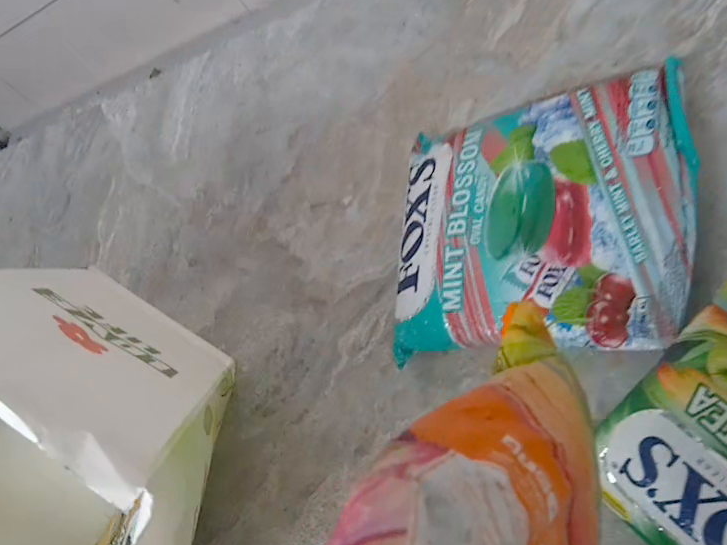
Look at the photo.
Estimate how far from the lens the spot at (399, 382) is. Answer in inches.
14.8 in.
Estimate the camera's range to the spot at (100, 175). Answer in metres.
0.652 m.
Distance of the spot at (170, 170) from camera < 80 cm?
Yes.
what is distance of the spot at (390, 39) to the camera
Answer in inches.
19.5 in.
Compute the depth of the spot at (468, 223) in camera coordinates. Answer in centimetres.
34.9 cm.
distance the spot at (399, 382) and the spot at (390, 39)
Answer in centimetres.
23.1 cm.
